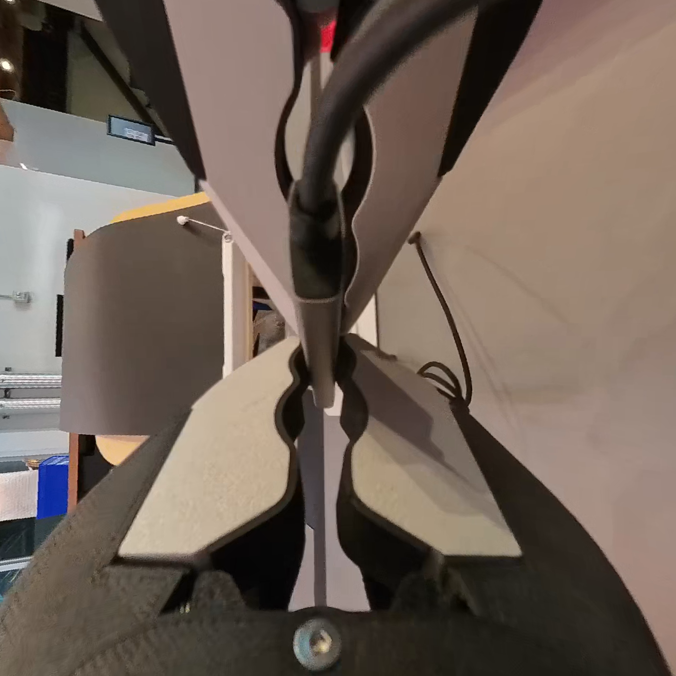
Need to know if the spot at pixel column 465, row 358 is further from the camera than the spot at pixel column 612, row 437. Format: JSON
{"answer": true}
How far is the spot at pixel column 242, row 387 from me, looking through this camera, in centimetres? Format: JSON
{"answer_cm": 9.9}
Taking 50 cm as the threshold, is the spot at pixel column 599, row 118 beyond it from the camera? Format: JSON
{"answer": false}
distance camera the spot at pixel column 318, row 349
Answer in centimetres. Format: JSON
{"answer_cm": 9.6}
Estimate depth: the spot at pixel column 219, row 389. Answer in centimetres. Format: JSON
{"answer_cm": 9.8}
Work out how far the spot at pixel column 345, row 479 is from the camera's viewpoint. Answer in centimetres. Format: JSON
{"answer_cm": 7.3}
